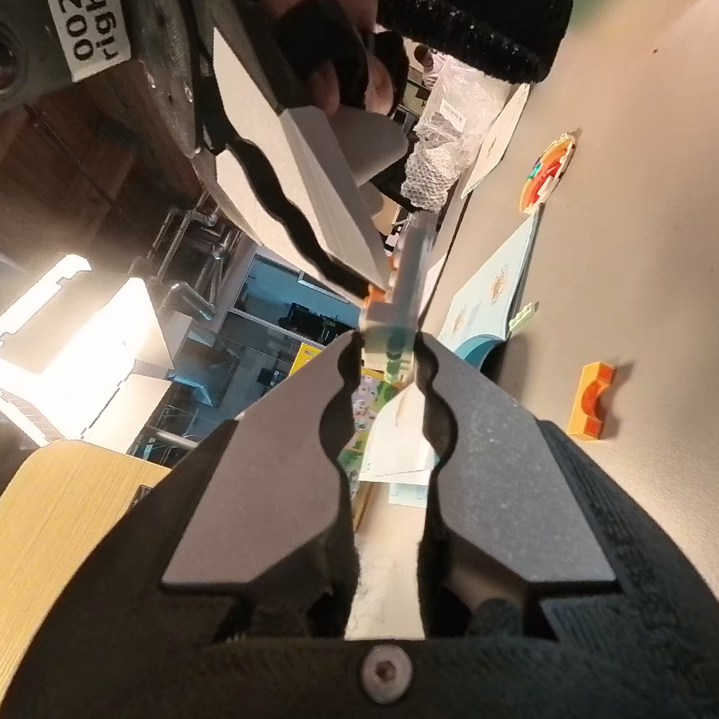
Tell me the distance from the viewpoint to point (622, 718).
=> ~42 millimeters
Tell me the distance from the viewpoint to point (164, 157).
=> ~4449 millimeters
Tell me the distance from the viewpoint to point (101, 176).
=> ~4158 millimeters
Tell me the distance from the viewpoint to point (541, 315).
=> ~263 millimeters
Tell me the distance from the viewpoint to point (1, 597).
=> ~448 millimeters
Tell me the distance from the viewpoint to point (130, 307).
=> ~664 millimeters
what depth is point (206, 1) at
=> ~153 millimeters
